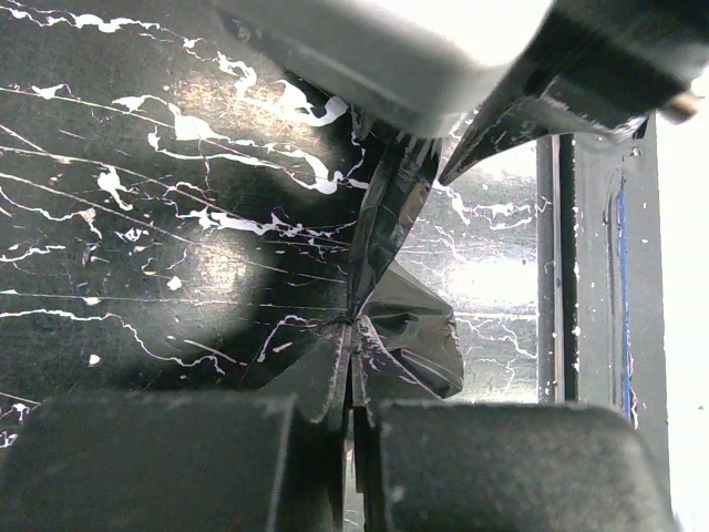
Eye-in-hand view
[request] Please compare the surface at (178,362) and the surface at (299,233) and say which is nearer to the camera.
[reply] The surface at (178,362).
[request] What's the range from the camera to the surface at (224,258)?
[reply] Around 226 mm.
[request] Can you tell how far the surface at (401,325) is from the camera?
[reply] Around 206 mm.
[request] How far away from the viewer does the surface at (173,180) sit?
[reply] Around 217 mm.
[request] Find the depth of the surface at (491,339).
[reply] Around 305 mm.
